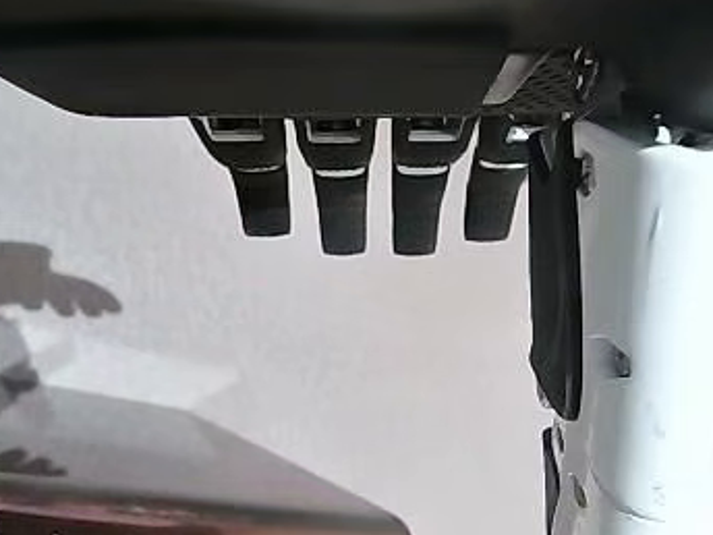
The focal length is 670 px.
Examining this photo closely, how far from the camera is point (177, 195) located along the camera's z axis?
69.5cm

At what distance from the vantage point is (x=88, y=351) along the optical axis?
0.654 meters

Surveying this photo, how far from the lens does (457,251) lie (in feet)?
3.070

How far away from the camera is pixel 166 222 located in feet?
2.267

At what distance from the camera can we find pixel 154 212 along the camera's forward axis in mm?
683

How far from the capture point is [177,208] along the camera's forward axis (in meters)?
0.696
